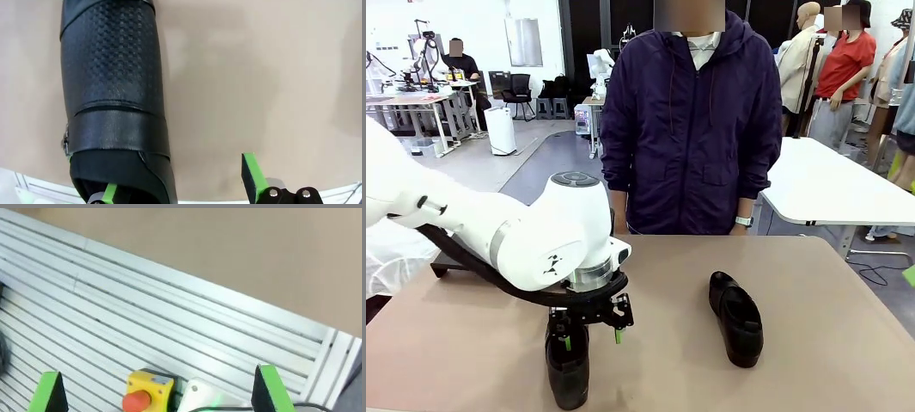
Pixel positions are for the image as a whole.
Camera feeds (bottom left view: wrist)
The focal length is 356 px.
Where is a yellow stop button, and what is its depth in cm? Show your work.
Position in the image: (142, 396)
Edge pixels: (126, 392), (168, 401)
Size in the image = √((168 - 126)² + (401 - 392)²) = 43 px
Actual size ≈ 7.1 cm
Distance = focal length × actual size / size in the image = 356 × 7.1 / 43 = 58.8 cm
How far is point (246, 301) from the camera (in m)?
0.56
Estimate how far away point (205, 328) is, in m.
0.59
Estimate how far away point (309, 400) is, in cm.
50.8
